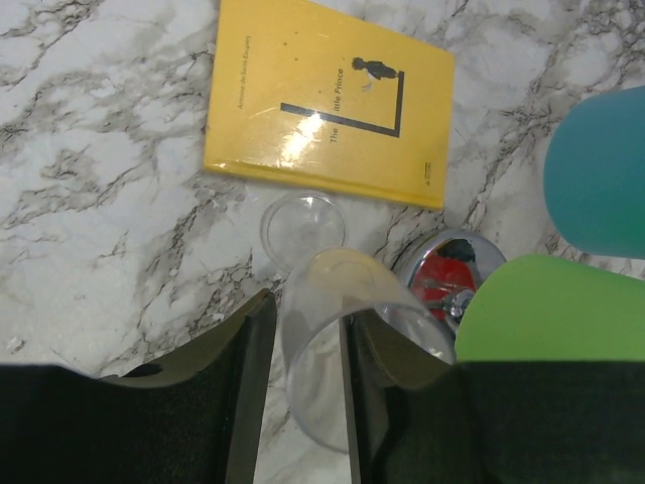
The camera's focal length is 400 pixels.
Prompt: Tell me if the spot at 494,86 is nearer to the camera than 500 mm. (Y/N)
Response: Y

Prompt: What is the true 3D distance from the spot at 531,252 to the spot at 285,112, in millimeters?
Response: 306 mm

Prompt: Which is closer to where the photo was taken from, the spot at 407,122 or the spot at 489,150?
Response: the spot at 407,122

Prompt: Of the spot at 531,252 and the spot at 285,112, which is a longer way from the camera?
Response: the spot at 531,252

